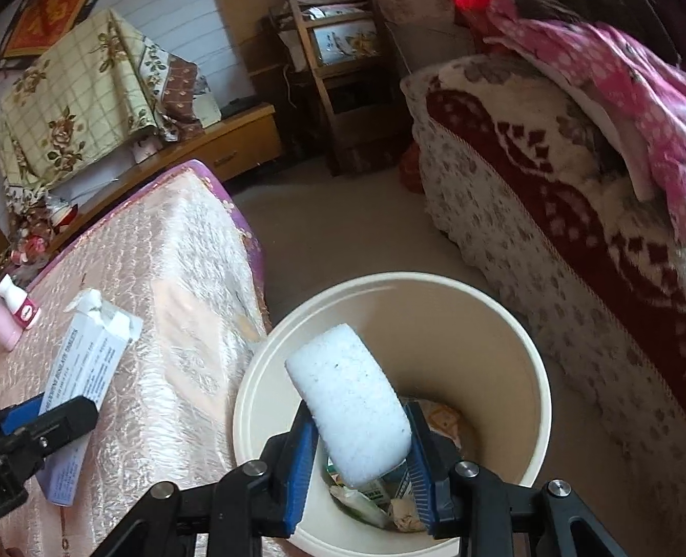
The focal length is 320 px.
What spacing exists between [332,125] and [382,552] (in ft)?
4.262

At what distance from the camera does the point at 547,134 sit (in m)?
0.346

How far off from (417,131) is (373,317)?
23.16 inches

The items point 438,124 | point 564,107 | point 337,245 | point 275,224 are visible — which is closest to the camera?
point 564,107

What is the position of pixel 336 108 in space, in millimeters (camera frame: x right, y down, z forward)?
(-34, -732, 1205)

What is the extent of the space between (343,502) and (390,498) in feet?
0.188

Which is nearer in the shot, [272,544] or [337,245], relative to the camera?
[272,544]

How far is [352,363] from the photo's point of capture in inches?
4.26

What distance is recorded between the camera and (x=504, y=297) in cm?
64.1

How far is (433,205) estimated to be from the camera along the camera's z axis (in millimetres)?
845

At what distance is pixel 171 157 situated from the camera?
47.18 inches

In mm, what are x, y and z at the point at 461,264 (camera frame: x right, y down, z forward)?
(315, -42, 804)

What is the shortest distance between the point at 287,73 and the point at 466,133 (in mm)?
1259

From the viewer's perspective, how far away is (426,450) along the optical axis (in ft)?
0.255

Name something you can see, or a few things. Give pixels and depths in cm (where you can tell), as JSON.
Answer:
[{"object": "low cabinet", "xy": [227, 139], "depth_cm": 124.6}, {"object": "white foam block", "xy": [350, 400], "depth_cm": 10.0}, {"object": "wooden shelf", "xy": [339, 67], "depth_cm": 109.6}, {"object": "pink label", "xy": [26, 308]}, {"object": "blanket-covered sofa", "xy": [580, 231], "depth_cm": 30.8}]

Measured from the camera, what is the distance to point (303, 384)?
10.6cm

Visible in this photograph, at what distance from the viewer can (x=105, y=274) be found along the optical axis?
348 millimetres

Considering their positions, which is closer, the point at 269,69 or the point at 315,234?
the point at 315,234
